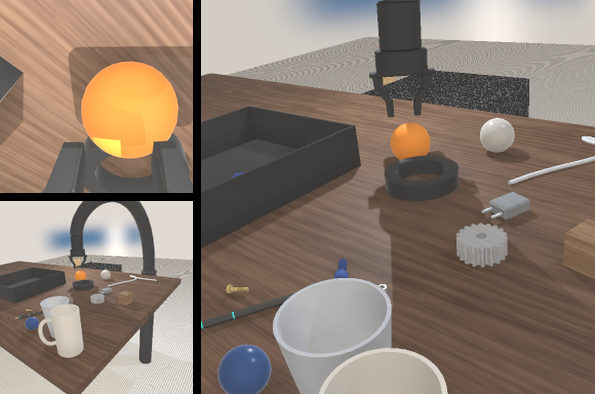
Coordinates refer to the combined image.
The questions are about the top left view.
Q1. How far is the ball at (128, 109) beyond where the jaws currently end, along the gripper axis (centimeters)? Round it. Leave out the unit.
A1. 2

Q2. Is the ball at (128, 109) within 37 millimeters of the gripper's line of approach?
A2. Yes.

